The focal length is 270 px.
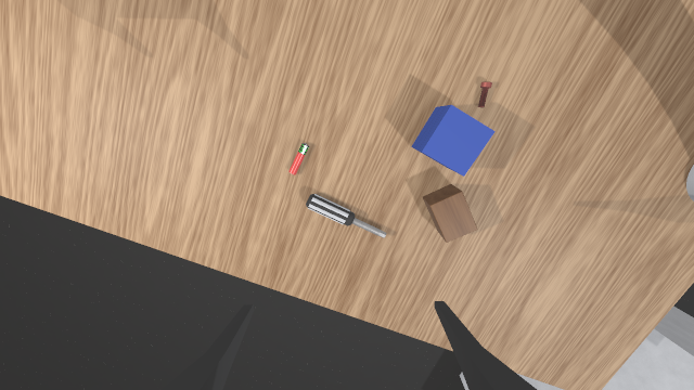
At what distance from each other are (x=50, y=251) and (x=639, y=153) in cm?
209.8

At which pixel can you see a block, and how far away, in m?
[452, 139], 0.299 m

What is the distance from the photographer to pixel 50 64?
0.343m

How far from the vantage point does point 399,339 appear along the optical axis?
1.399 metres

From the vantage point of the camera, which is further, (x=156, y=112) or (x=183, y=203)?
(x=183, y=203)

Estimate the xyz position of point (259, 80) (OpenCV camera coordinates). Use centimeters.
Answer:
(-11.1, -14.6, 34.2)

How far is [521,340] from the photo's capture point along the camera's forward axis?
1.439 feet

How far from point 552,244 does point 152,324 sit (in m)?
1.782

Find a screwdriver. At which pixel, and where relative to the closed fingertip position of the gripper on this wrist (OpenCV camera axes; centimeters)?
(338,213), offset (-1.0, -3.3, 22.3)

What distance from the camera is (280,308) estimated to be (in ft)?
4.482

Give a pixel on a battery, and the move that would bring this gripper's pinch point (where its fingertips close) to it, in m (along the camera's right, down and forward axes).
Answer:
(298, 158), offset (-0.063, -0.107, 0.214)

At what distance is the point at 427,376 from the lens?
4.789ft

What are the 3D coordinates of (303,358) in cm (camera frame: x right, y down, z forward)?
(-23.7, 88.1, 144.8)

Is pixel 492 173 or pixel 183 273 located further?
pixel 183 273

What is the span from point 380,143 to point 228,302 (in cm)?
134.7

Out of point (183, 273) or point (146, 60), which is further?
point (183, 273)

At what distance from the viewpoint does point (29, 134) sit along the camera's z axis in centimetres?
36.8

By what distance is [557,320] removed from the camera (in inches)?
16.78

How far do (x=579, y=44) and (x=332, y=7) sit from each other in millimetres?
299

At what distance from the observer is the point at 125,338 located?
1.444 meters

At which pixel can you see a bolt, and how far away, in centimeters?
(484, 92), 33.0 centimeters
